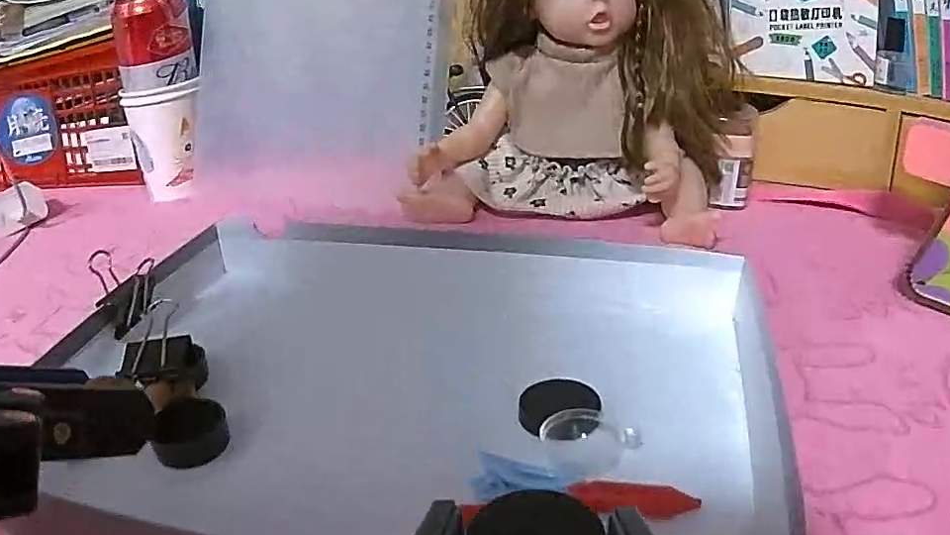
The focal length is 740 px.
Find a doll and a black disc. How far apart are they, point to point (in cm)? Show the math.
Doll: pixel (605, 103), depth ≈ 47.7 cm
Black disc: pixel (544, 398), depth ≈ 30.3 cm
Gap in the image plane ≈ 18.9 cm
Depth gap = 47.7 − 30.3 = 17.4 cm
Straight-line distance = √(gap in the image plane² + depth gap²) = √(18.9² + 17.4²) = 25.7 cm
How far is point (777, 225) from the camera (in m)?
0.50
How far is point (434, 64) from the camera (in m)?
0.50
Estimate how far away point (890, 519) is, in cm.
24.5
